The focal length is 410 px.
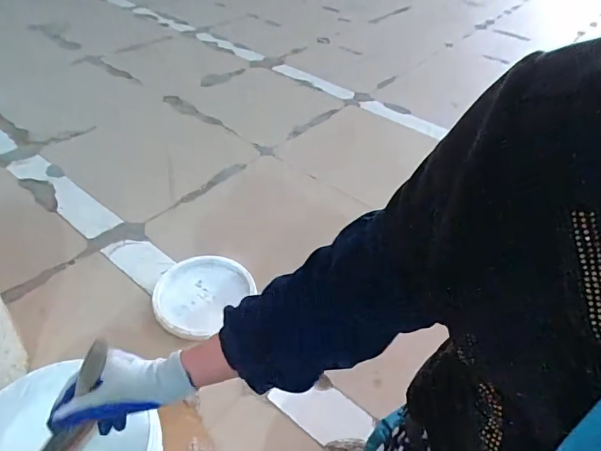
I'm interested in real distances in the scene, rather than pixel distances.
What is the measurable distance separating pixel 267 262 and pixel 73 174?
63.0 cm

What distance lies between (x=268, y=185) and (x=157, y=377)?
74.0 centimetres

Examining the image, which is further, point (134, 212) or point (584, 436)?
point (134, 212)

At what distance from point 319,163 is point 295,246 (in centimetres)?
33.7

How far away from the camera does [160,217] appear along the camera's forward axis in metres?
1.084

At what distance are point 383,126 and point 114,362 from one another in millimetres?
1316

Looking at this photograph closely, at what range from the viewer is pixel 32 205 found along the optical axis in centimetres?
101.2

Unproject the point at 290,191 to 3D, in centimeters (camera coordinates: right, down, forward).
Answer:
(-2.9, -9.4, 114.1)

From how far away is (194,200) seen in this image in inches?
43.10

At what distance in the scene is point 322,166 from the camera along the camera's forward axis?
1419mm

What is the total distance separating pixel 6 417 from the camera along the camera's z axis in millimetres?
515

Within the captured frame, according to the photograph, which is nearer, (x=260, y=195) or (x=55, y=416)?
(x=55, y=416)

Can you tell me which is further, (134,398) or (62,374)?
(62,374)

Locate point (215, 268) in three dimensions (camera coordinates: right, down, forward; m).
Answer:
(-0.193, 0.097, 0.923)

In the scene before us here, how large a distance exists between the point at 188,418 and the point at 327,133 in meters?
0.998

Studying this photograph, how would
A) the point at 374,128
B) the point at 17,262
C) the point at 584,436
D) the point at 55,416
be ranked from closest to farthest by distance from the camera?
the point at 584,436 → the point at 55,416 → the point at 17,262 → the point at 374,128

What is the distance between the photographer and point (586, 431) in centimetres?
17.3

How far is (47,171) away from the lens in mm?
1064

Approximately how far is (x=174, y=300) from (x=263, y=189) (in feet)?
1.334

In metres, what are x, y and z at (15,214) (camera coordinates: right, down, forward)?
(-0.720, -0.028, 1.017)

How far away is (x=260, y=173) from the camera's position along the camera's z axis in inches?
43.97

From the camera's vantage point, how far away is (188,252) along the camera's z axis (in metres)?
1.153

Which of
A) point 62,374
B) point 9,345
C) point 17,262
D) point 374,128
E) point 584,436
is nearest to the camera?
point 584,436
